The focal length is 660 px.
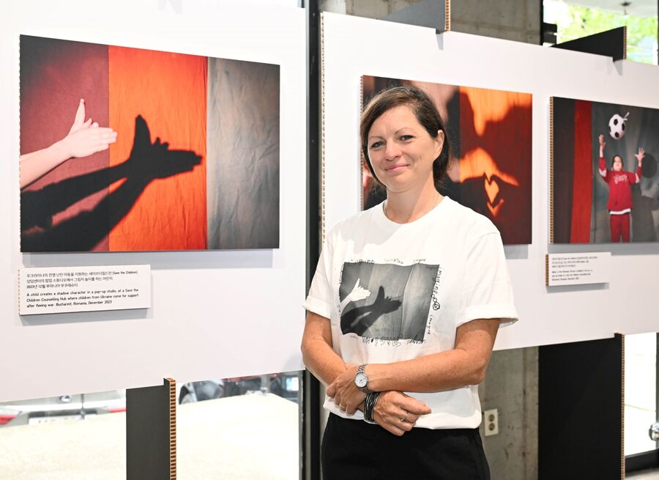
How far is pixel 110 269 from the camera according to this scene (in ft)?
7.03

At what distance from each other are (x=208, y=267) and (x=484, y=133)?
1319mm

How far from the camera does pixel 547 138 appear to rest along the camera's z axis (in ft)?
9.95

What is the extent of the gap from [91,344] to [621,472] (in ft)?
8.11

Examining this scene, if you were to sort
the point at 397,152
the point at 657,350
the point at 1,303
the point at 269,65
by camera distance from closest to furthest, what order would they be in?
the point at 397,152
the point at 1,303
the point at 269,65
the point at 657,350

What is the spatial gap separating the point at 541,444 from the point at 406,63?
225cm

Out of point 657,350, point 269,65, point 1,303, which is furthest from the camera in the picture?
point 657,350

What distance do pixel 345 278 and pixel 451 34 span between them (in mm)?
1472

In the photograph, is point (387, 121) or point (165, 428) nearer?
point (387, 121)

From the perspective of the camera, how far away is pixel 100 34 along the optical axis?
2146mm

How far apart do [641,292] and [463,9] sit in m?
1.68

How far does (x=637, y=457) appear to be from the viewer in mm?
4129

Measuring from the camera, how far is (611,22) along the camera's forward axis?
13.3 feet

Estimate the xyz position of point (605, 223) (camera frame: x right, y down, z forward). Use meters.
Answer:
(1.31, -0.08, 3.15)

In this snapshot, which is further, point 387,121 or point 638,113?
point 638,113

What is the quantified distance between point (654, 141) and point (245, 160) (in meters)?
2.14

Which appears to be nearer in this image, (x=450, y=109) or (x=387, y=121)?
(x=387, y=121)

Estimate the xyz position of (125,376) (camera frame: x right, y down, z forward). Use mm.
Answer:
(-672, 449, 2189)

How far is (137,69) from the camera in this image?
2182mm

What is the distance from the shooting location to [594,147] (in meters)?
3.12

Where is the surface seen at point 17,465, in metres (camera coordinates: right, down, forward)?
(-1.32, 0.95, 2.81)

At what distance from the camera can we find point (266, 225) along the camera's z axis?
2398mm

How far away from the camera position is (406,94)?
172cm
